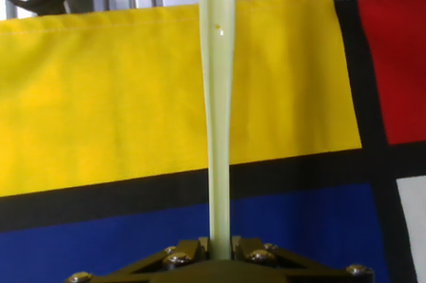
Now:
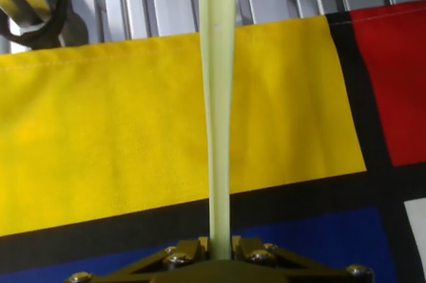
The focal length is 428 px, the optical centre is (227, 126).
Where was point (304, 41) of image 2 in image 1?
[307, 19]
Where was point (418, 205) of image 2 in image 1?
[411, 183]
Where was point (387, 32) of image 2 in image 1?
[392, 9]
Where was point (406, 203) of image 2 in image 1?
[398, 181]
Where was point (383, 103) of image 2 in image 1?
[383, 83]
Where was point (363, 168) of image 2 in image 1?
[359, 145]
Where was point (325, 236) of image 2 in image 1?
[320, 211]
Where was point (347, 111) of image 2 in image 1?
[347, 91]
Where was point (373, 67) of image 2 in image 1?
[375, 46]
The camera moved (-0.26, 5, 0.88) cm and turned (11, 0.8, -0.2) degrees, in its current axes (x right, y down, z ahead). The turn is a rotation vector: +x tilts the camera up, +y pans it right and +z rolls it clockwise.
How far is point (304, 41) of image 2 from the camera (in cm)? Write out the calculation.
Same point in image 1: (307, 19)
Lens distortion: small
Without the rotation = (307, 19) rotated by (-11, -0.8, 0.2) degrees = (299, 104)
Shift in y = 104 - 41 = 63 px
Pixels from centre = 104 - 126 = -22 px
Depth = (focal length · move down - pixels from centre · move ahead) / shift = (428 · 5 - (-22) · 0.88) / 63 = (2140 - (-19.36)) / 63 = 2159.36 / 63 = 34.3 cm
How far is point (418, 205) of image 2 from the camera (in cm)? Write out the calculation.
Same point in image 1: (411, 183)
Lens distortion: small
Without the rotation = (411, 183) rotated by (-11, -0.8, 0.2) degrees = (412, 270)
Shift in y = 270 - 205 = 65 px
Pixels from centre = 270 - 126 = 144 px
Depth = (focal length · move down - pixels from centre · move ahead) / shift = (428 · 5 - 144 · 0.88) / 65 = (2140 - 126.72) / 65 = 2013.28 / 65 = 31.0 cm
